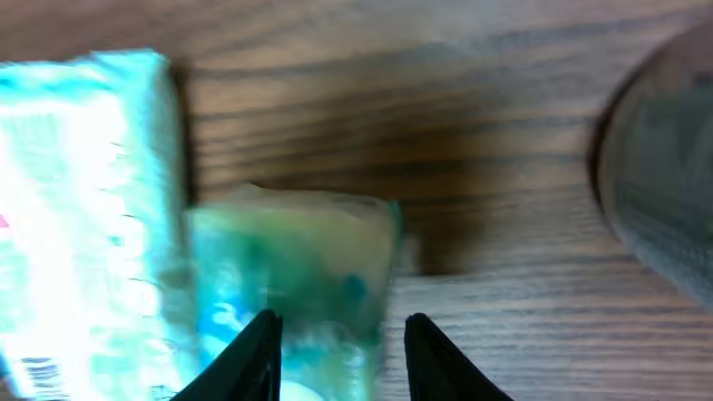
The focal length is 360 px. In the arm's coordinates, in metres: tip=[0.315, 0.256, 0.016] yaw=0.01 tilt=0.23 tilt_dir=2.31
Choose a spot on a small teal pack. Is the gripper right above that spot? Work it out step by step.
Small teal pack: pixel (295, 280)
Where the gripper would land: (352, 331)
Error right in the image ≈ -0.015 m
Error up in the image ≈ 0.014 m
Image right, in the arm's axes = (cos(yaw), sin(yaw)) = (cos(0.01), sin(0.01)) = (1.000, 0.010)
Image up, in the arm's axes = (-sin(yaw), cos(yaw)) = (-0.010, 1.000)
Move = error right * image right + error up * image up = -0.015 * (1.000, 0.010) + 0.014 * (-0.010, 1.000) = (-0.015, 0.014) m
Goal = tip + move = (0.315, 0.256) + (-0.015, 0.014) = (0.300, 0.270) m
Length of the move = sqrt((-0.015)^2 + 0.014^2) = 0.021 m
Lined up (within 0.02 m)? 0.021 >= 0.02, so no
